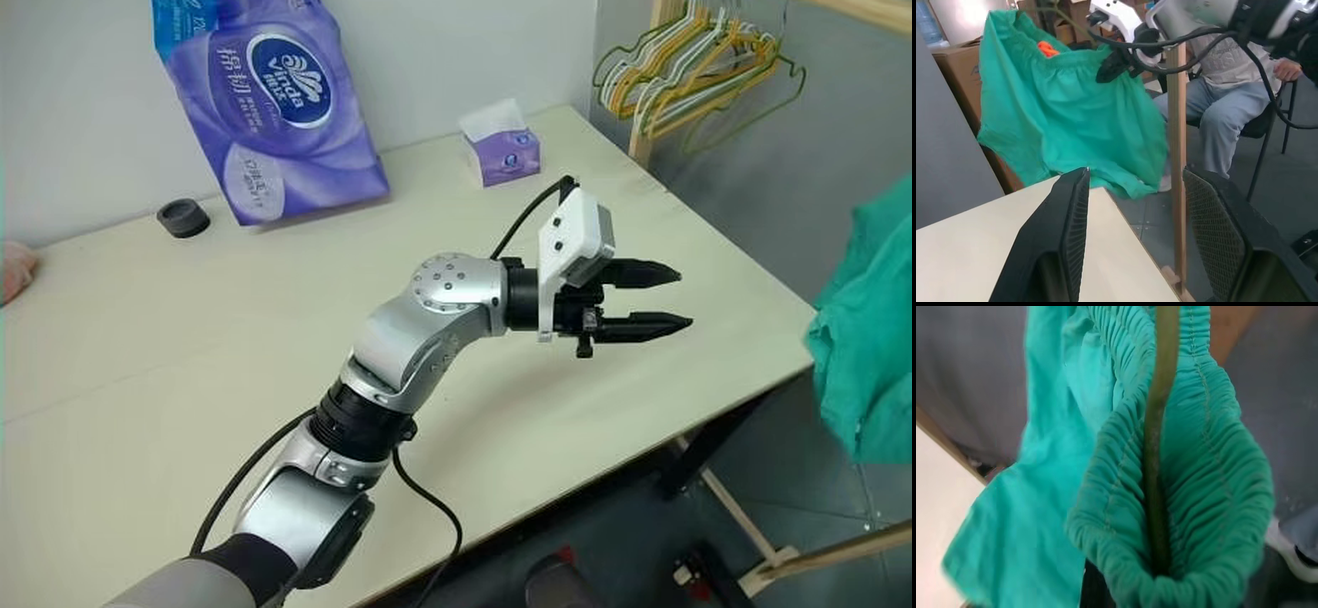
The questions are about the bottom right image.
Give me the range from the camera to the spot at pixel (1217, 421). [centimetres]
7.7 cm.
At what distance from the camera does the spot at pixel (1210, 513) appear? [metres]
0.068 m.
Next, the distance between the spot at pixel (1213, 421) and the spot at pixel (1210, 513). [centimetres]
2.9 cm.
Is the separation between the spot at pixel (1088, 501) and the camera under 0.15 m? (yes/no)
Yes.
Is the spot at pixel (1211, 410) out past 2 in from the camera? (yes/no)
Yes.
